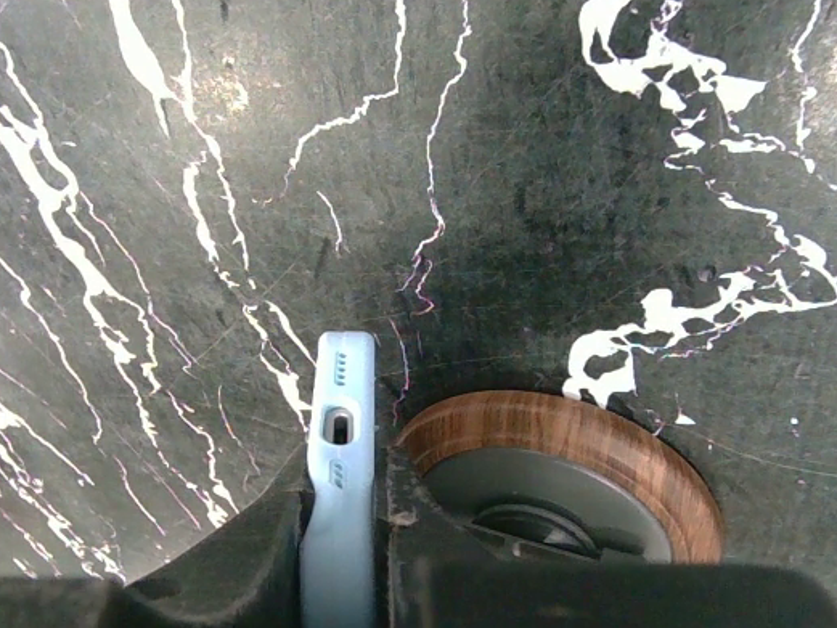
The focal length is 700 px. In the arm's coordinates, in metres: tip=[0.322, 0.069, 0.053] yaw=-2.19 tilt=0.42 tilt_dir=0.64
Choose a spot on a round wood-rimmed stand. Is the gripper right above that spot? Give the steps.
Round wood-rimmed stand: pixel (582, 447)
Going straight down, the gripper lands at: (419, 345)
Error right in the image ≈ 0.045 m
Error up in the image ≈ -0.012 m
Image right, in the arm's axes = (cos(yaw), sin(yaw)) = (cos(-2.19), sin(-2.19)) = (-0.580, -0.814)
Image up, in the arm's axes = (-sin(yaw), cos(yaw)) = (0.814, -0.580)
Move = error right * image right + error up * image up = 0.045 * (-0.580, -0.814) + (-0.012) * (0.814, -0.580) = (-0.036, -0.030) m
Goal = tip + move = (0.322, 0.069) + (-0.036, -0.030) = (0.286, 0.039) m
Length of the move = sqrt((-0.036)^2 + (-0.030)^2) = 0.047 m
Lined up (within 0.02 m)? 0.047 >= 0.02, so no
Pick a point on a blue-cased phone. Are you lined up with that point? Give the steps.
Blue-cased phone: pixel (342, 395)
Going straight down, the gripper lands at: (419, 345)
Error right in the image ≈ 0.000 m
Error up in the image ≈ 0.021 m, ignoring height (the point only appears below the landing spot because of the viewpoint)
Image right, in the arm's axes = (cos(yaw), sin(yaw)) = (cos(-2.19), sin(-2.19)) = (-0.580, -0.814)
Image up, in the arm's axes = (-sin(yaw), cos(yaw)) = (0.814, -0.580)
Move = error right * image right + error up * image up = 0.000 * (-0.580, -0.814) + 0.021 * (0.814, -0.580) = (0.017, -0.012) m
Goal = tip + move = (0.322, 0.069) + (0.017, -0.012) = (0.339, 0.057) m
Length of the move = sqrt(0.017^2 + (-0.012)^2) = 0.021 m
Lined up (within 0.02 m)? 0.021 >= 0.02, so no
